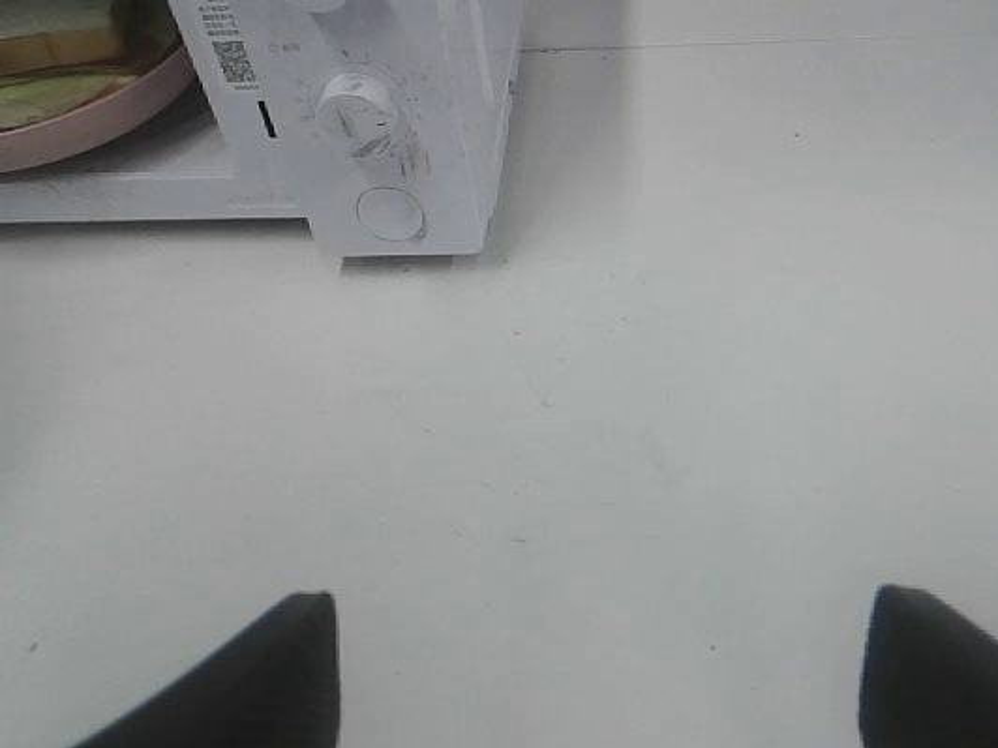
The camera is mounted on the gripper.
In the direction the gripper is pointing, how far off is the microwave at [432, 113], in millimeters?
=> 374 millimeters more.
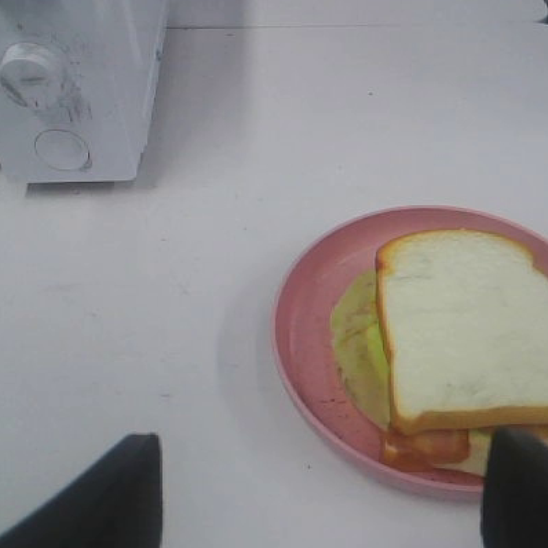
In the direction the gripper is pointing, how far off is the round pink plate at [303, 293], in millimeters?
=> 313 millimeters more.
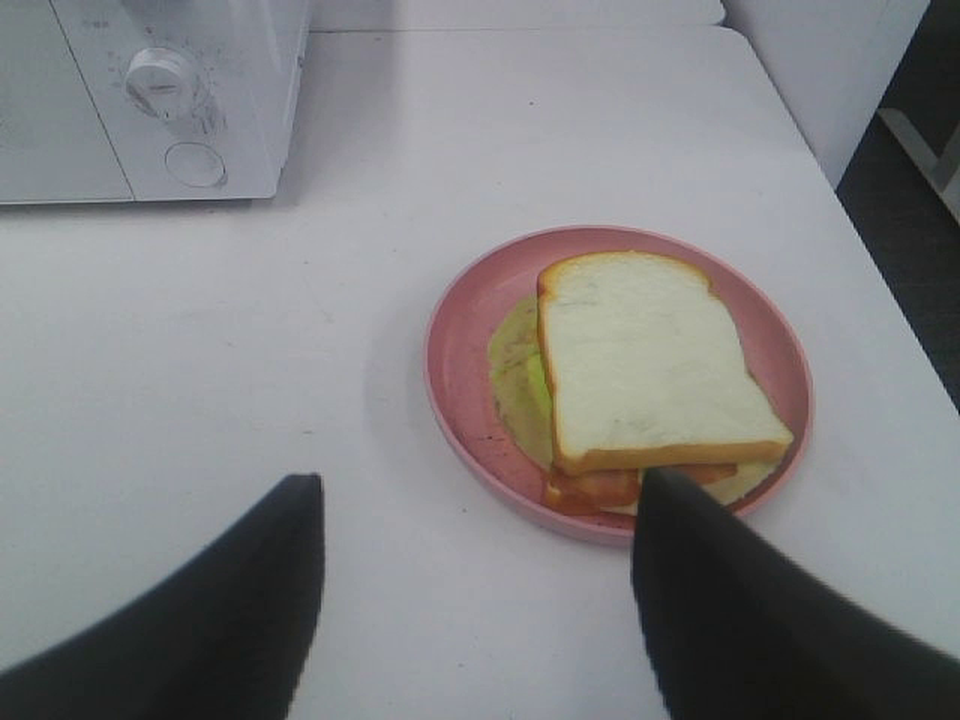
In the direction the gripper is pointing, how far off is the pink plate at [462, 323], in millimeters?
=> 314 millimeters more.
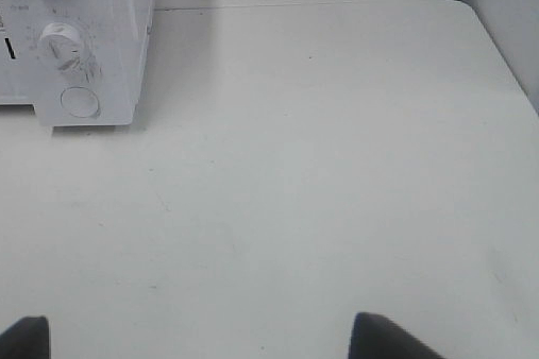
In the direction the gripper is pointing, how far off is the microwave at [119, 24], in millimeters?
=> 383 millimeters more.
